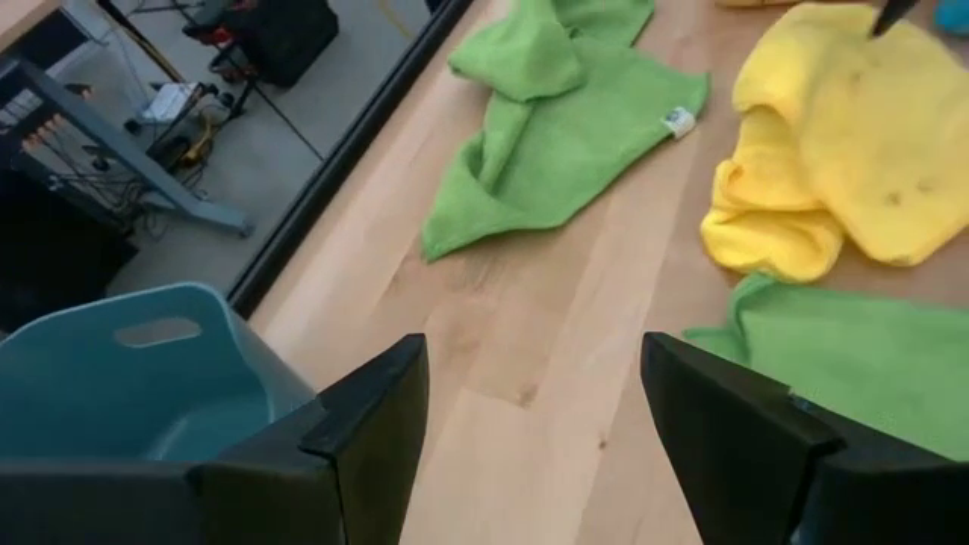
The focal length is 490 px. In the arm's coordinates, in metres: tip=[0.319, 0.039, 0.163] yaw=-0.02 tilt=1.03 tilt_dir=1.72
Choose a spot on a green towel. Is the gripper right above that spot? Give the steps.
Green towel: pixel (583, 97)
Going straight down, the gripper lands at: (604, 522)
Gap right in the picture ≈ 0.029 m, ignoring height (the point only appears left of the landing spot because of the viewpoint)
Gap up in the picture ≈ 0.328 m
Picture right, in the arm's axes = (cos(yaw), sin(yaw)) = (cos(-0.02), sin(-0.02)) = (1.000, -0.020)
Picture up, in the arm's axes = (-sin(yaw), cos(yaw)) = (0.020, 1.000)
Move = gap right · picture right + gap up · picture up = 0.029 · (1.000, -0.020) + 0.328 · (0.020, 1.000) = (0.036, 0.327) m
Goal = tip + move = (0.319, 0.039) + (0.036, 0.327) = (0.355, 0.366) m
Length of the move = √(0.036² + 0.327²) = 0.329 m
Lined up (within 0.02 m)? 0.329 ≥ 0.02, so no
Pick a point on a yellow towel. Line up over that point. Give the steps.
Yellow towel: pixel (850, 164)
Going straight down, the gripper lands at: (604, 522)
Gap right in the picture ≈ 0.164 m
Gap up in the picture ≈ 0.166 m
Picture right, in the arm's axes = (cos(yaw), sin(yaw)) = (cos(-0.02), sin(-0.02)) = (1.000, -0.020)
Picture up, in the arm's axes = (-sin(yaw), cos(yaw)) = (0.020, 1.000)
Move = gap right · picture right + gap up · picture up = 0.164 · (1.000, -0.020) + 0.166 · (0.020, 1.000) = (0.167, 0.163) m
Goal = tip + move = (0.319, 0.039) + (0.167, 0.163) = (0.486, 0.202) m
Length of the move = √(0.167² + 0.163²) = 0.233 m
Lined up before the move (within 0.02 m)? 0.233 ≥ 0.02, so no
